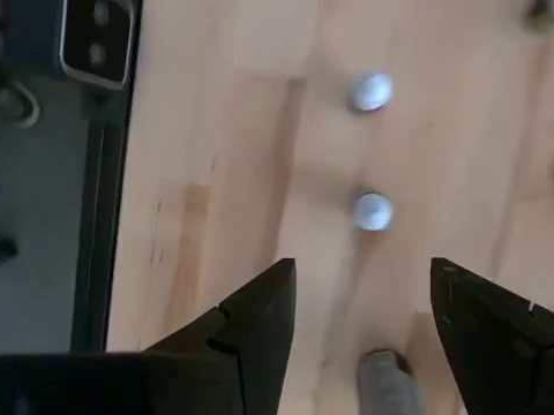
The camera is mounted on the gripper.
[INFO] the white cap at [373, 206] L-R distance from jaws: Right: 0.9 cm
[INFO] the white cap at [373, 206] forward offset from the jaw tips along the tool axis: 7.0 cm
